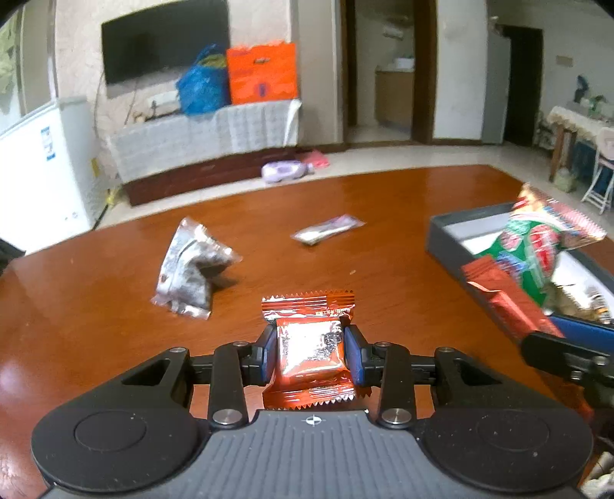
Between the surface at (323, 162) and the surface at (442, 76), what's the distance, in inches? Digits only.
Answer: 66.9
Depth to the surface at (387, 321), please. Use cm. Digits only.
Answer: 24.2
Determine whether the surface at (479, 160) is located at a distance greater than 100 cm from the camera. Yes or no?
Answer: yes
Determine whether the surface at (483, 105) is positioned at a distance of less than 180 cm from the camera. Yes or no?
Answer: no
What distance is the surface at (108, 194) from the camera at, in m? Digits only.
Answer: 1.735
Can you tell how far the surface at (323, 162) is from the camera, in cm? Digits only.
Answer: 194.8
